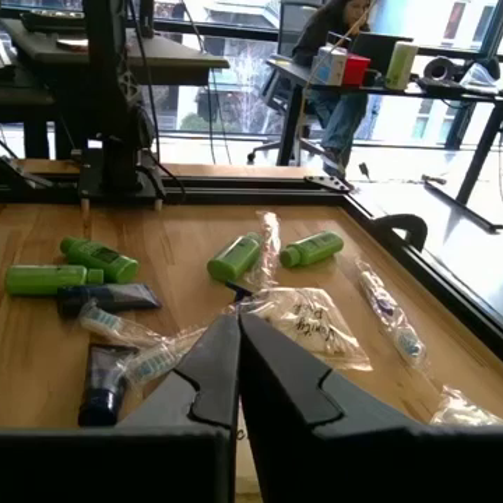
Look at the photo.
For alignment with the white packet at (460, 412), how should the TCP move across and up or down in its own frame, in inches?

8.0 inches to the right, 7.9 inches down.

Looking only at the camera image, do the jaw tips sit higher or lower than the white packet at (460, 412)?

Higher.

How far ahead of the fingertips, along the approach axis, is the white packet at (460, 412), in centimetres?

20.3 centimetres.

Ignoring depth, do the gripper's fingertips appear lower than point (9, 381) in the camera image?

No.

